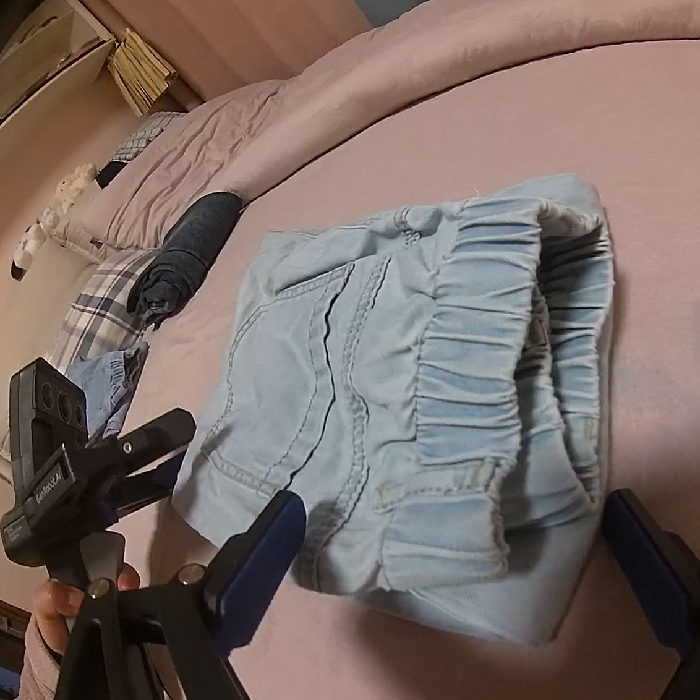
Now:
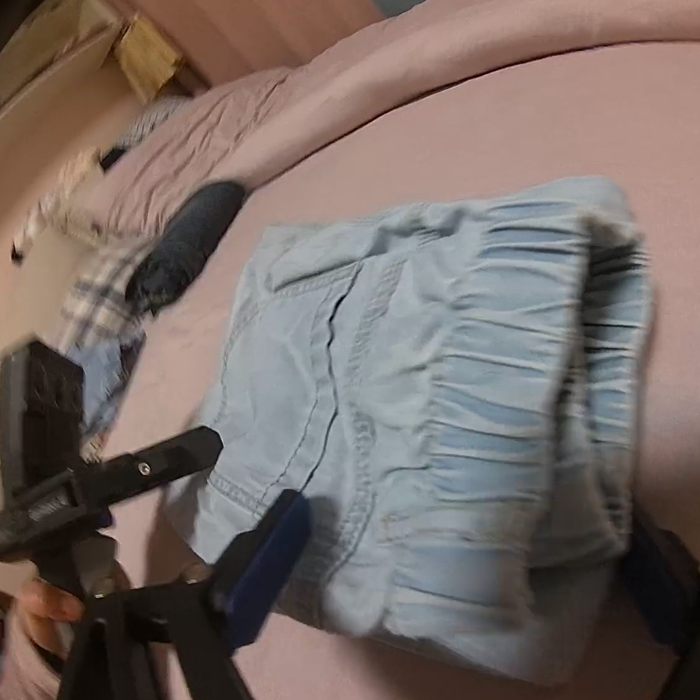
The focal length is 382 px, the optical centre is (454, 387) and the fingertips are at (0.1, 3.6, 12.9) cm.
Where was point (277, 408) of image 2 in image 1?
[280, 396]
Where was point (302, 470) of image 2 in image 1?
[302, 450]
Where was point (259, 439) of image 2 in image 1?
[263, 426]
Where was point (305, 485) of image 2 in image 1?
[305, 463]
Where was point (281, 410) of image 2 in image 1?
[283, 397]
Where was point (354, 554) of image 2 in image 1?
[349, 520]
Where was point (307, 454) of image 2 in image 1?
[307, 436]
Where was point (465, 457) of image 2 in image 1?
[445, 425]
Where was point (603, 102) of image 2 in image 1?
[582, 105]
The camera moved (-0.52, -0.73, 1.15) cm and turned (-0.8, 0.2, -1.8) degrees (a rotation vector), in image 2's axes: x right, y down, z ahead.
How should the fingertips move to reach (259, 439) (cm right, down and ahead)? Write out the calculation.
Match in image 1: (263, 426)
Lens distortion: too large to triangulate
Estimated depth: about 15.7 cm
Right of the camera: about -8.9 cm
Down from the camera: about 2.4 cm
Offset = (right, down, depth) - fingertips = (-8.9, 2.4, 15.7) - (0.1, 3.6, 12.9) = (-9.0, -1.2, 2.8) cm
Between the fingers? no
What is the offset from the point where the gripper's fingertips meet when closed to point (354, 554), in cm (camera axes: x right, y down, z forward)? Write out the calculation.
Match in image 1: (349, 520)
Lens distortion: too large to triangulate
Estimated depth: about 11.3 cm
Right of the camera: about -3.3 cm
Down from the camera: about 5.4 cm
Offset = (right, down, depth) - fingertips = (-3.3, 5.4, 11.3) - (0.1, 3.6, 12.9) = (-3.4, 1.8, -1.6) cm
Between the fingers? maybe
